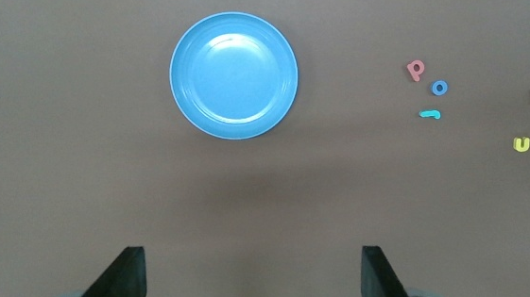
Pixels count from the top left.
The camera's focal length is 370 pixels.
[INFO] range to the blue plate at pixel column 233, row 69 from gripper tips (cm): 44.4
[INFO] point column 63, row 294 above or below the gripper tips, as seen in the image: below
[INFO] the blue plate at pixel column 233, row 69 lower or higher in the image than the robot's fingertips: higher
